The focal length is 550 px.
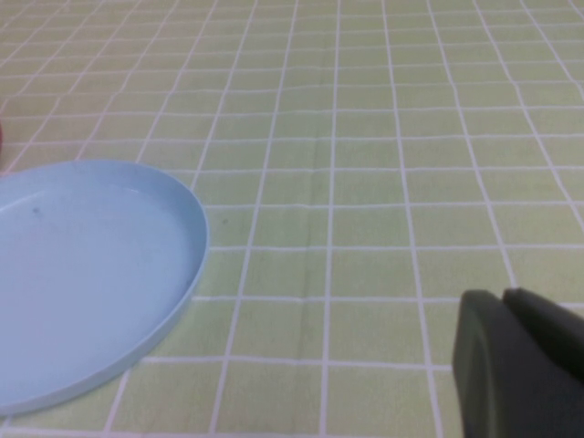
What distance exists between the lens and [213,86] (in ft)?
1.646

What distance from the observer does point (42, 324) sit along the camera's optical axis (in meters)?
0.302

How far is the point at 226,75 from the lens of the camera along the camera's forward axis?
516 millimetres

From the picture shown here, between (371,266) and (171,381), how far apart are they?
127mm

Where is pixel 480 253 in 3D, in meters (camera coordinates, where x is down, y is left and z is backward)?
(0.013, -0.110, -0.321)

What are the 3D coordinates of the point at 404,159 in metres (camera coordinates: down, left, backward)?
(-0.051, -0.082, -0.397)

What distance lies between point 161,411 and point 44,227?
0.168 m

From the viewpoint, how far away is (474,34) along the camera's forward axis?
548 millimetres

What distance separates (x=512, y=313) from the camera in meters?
0.102

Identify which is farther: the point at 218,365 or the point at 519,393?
the point at 218,365

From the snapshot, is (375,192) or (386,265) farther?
(375,192)

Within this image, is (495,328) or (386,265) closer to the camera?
(495,328)

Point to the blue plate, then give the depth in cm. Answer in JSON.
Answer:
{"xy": [91, 274], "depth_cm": 32.7}

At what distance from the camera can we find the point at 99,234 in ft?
1.159

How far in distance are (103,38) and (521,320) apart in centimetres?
59.5

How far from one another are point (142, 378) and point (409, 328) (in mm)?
135

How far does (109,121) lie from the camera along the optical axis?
46.3 cm

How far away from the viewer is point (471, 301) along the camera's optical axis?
0.113 m
